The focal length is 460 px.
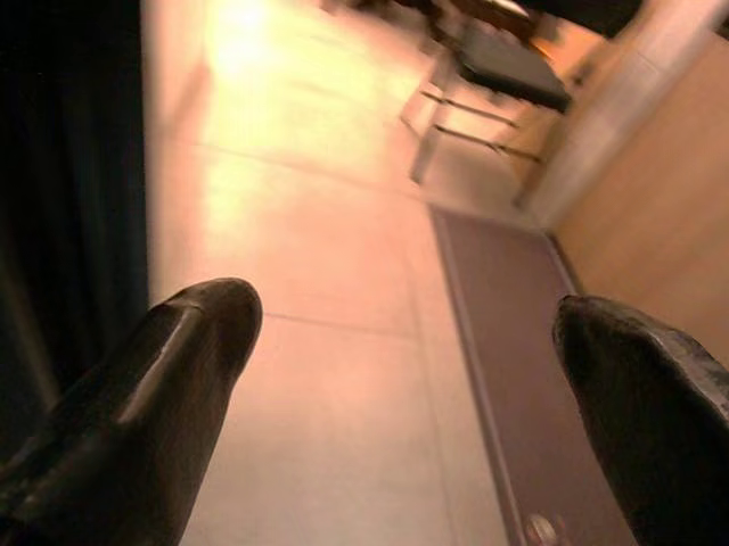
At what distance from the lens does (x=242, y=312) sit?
94 millimetres

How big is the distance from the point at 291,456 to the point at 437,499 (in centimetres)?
28.5

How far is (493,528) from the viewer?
852 millimetres

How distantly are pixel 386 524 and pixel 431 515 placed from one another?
8.6 cm

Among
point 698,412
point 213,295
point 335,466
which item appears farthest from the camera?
point 335,466

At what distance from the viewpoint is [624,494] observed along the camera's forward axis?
8.0 cm

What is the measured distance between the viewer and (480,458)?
0.93m

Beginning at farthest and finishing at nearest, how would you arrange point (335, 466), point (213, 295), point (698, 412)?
1. point (335, 466)
2. point (213, 295)
3. point (698, 412)

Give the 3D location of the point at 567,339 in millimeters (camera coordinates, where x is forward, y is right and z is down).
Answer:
(97, 43, 15)

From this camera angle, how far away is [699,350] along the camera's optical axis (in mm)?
71

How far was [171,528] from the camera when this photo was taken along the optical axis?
70 millimetres

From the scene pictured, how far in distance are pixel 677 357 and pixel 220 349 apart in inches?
2.88

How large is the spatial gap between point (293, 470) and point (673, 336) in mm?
846

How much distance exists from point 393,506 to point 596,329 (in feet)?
2.80

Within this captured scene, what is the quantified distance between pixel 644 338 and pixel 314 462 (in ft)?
2.78

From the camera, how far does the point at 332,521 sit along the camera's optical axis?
31.23 inches

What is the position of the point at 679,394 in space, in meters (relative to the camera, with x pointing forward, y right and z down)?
(0.066, 0.045, 0.018)

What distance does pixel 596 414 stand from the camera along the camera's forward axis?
0.09 metres

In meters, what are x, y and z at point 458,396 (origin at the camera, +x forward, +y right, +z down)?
(1.020, 0.211, 0.283)

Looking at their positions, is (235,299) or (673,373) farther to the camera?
(235,299)

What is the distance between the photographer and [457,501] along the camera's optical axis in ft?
2.84

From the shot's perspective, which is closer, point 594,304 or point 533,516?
point 594,304
